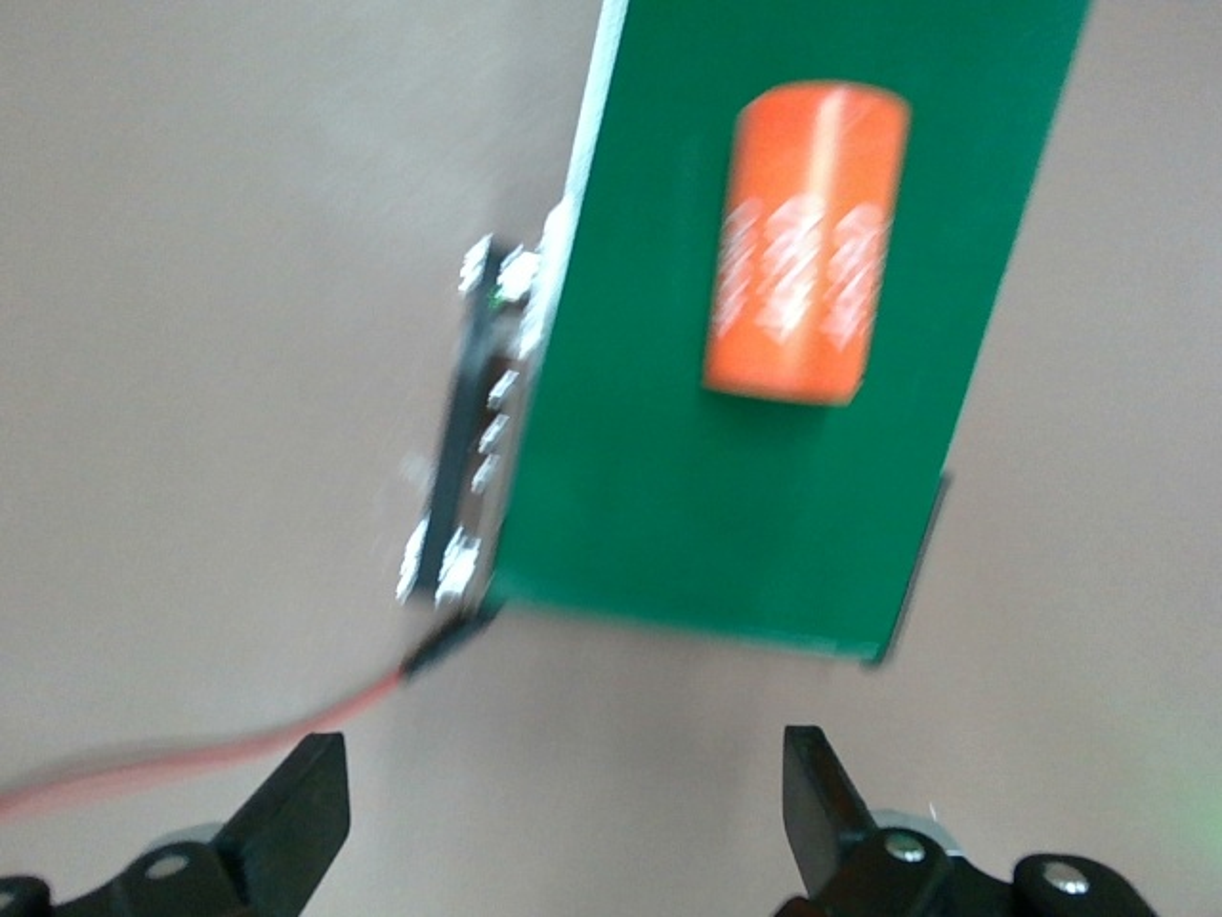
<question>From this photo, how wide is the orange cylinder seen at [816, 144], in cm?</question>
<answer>approx. 4.8 centimeters</answer>
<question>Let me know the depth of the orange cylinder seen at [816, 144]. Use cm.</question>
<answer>approx. 20.3 centimeters</answer>
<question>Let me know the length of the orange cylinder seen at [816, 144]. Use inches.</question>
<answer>approx. 3.5 inches</answer>
